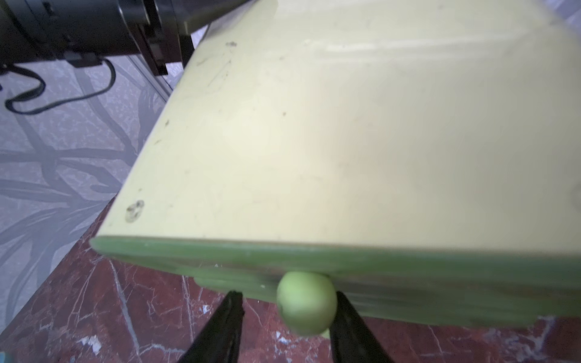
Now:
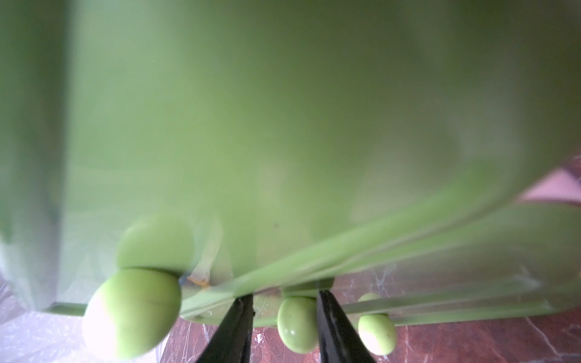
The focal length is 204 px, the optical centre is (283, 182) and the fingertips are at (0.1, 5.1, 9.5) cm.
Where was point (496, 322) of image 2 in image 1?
[413, 326]
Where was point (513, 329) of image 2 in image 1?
[424, 333]
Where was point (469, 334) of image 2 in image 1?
[398, 332]
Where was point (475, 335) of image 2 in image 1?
[402, 334]
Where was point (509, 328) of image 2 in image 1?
[422, 333]
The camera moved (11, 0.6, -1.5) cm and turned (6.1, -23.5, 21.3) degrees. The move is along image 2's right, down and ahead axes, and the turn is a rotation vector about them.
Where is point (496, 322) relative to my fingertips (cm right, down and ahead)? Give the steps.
Same point in image 1: (413, 326)
Lens distortion: small
Corrected for the turn = (413, 326) rotated by (-6.1, 23.5, -21.3) degrees = (719, 345)
Shift in x = 719 − 496 = 223 px
Pixels from centre = 719 − 283 = 436 px
Depth = (focal length × move right − pixels from centre × move ahead) / shift = (204 × 11 − 436 × (-1.5)) / 223 = (2244 − (-654)) / 223 = 2898 / 223 = 13.0 cm
Right of the camera ≈ 13.6 cm
Down from the camera ≈ 8.3 cm
Offset = (right, down, depth) − fingertips = (13.6, 8.3, 13.0) − (0.1, 5.1, 9.5) = (13.5, 3.2, 3.5) cm
Between the fingers? no
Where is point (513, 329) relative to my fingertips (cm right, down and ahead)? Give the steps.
Same point in image 1: (424, 333)
Lens distortion: small
Corrected for the turn = (424, 333) rotated by (-6.1, 23.5, -21.3) degrees = (763, 358)
Shift in x = 763 − 513 = 250 px
Pixels from centre = 763 − 283 = 480 px
Depth = (focal length × move right − pixels from centre × move ahead) / shift = (204 × 11 − 480 × (-1.5)) / 250 = (2244 − (-720)) / 250 = 2964 / 250 = 11.9 cm
Right of the camera ≈ 13.4 cm
Down from the camera ≈ 8.0 cm
Offset = (right, down, depth) − fingertips = (13.4, 8.0, 11.9) − (0.1, 5.1, 9.5) = (13.3, 2.9, 2.4) cm
Between the fingers? no
